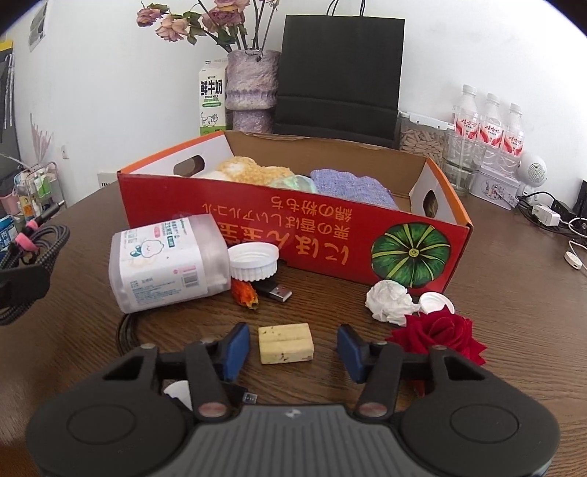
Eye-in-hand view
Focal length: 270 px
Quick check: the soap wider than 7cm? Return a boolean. false
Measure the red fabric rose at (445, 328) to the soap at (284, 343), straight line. 9.4cm
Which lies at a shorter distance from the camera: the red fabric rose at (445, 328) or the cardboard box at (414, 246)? the red fabric rose
